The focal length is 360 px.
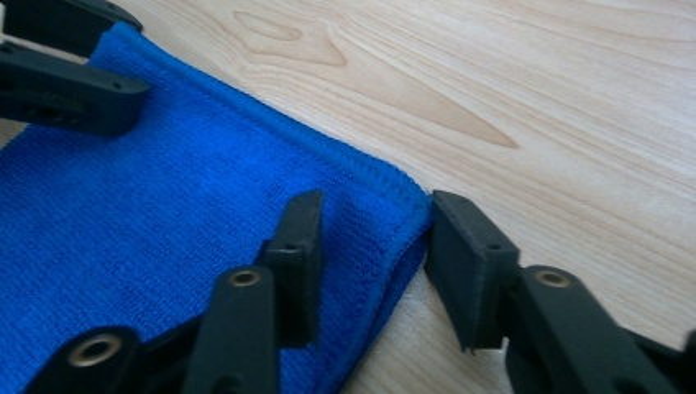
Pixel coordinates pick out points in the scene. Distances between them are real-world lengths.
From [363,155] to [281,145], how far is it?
2.7cm

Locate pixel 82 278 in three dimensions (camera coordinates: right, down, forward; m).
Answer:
(-0.072, 0.022, 0.097)

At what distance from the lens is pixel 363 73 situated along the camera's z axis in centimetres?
14.0

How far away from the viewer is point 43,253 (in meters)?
0.10

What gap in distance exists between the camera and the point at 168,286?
3.71 inches

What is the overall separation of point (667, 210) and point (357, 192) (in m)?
0.10

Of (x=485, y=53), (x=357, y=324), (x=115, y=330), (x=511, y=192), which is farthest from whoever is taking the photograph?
(x=485, y=53)

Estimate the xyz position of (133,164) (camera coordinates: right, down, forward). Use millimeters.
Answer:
(-68, -11, 114)

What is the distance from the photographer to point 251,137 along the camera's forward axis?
0.12m

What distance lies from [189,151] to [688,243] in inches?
6.09

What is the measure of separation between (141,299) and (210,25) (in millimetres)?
123

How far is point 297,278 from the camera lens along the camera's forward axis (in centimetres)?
7.0

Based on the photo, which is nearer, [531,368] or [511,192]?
[531,368]

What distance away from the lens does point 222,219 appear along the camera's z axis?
0.10 meters

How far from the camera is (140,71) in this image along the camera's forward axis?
0.13m

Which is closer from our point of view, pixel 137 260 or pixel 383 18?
pixel 137 260

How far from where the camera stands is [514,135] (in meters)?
0.12
